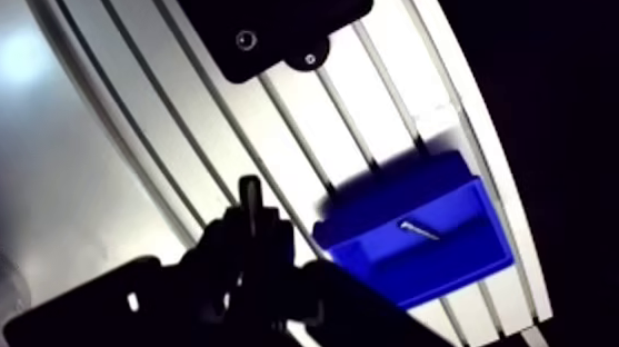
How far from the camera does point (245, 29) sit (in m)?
0.361

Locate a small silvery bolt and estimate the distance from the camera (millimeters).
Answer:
(418, 229), 423 millimeters

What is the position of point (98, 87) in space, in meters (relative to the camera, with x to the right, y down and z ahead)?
(-0.229, -0.093, 0.415)

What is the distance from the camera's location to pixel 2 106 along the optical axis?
42.2 cm

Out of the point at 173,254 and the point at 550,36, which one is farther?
the point at 550,36

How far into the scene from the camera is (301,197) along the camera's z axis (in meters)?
0.440

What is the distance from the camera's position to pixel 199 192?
17.75 inches

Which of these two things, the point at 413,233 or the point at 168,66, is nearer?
the point at 168,66

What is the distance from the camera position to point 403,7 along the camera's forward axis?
348mm

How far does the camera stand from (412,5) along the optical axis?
0.351 meters

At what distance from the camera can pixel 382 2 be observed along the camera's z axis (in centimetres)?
34.9

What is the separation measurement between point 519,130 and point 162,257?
0.875 m

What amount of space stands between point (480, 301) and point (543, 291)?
8.5cm

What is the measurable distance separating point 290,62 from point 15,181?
0.399m

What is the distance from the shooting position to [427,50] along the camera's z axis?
36.2cm

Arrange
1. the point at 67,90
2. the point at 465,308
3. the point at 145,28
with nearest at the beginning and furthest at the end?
the point at 145,28, the point at 67,90, the point at 465,308

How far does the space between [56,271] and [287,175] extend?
15.03 inches

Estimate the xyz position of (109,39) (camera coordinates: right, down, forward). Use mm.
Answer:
(-207, -138, 389)
